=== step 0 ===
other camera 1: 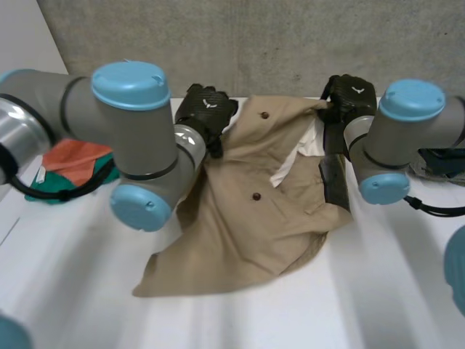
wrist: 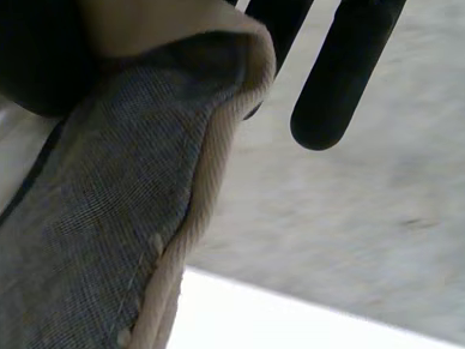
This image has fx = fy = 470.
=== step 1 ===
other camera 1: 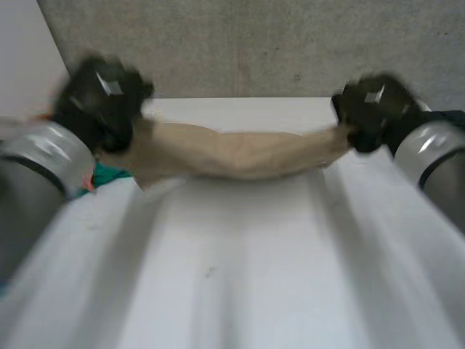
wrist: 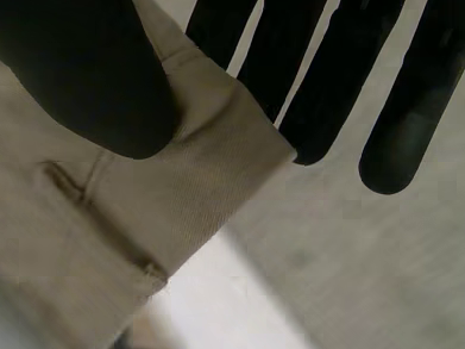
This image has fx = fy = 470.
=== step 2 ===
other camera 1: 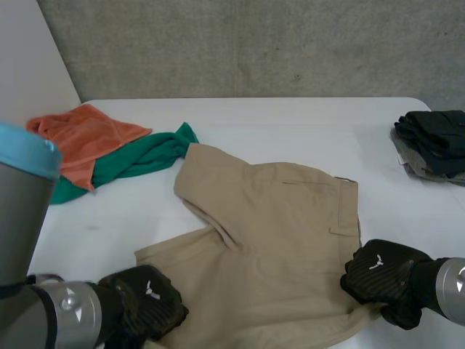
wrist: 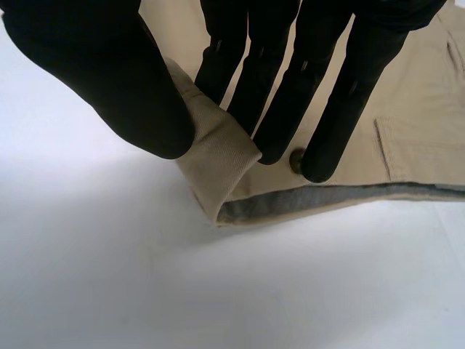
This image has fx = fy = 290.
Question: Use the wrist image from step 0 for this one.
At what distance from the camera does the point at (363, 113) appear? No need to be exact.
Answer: 488 millimetres

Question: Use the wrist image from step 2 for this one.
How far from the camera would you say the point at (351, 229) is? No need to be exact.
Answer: 238 millimetres

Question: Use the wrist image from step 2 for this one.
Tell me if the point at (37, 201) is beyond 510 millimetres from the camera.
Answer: nope

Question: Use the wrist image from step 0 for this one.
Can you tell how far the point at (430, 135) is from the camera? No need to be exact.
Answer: 487 millimetres

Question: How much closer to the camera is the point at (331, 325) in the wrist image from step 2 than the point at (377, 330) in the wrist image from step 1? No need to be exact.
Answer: 414 millimetres

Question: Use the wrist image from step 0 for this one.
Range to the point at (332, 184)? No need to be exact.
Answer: 498 millimetres

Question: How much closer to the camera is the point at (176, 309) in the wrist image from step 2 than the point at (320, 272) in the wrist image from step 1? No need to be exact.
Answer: 458 millimetres

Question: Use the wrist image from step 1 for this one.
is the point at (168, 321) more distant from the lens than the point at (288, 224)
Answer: nope

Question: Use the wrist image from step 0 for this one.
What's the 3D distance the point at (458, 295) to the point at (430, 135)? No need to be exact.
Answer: 160 millimetres

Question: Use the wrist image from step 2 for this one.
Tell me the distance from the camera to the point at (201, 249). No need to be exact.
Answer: 216 millimetres

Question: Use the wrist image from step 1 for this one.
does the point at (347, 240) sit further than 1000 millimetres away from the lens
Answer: nope

